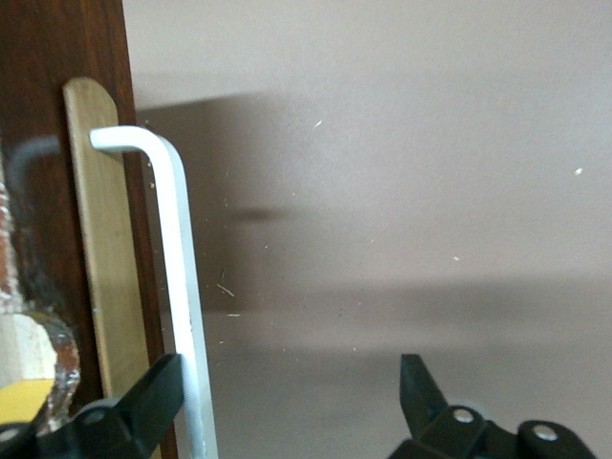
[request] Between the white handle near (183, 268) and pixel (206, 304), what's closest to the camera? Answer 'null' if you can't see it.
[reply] the white handle near (183, 268)
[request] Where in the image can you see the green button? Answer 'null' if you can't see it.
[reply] null
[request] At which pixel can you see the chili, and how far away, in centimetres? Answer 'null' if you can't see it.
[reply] null
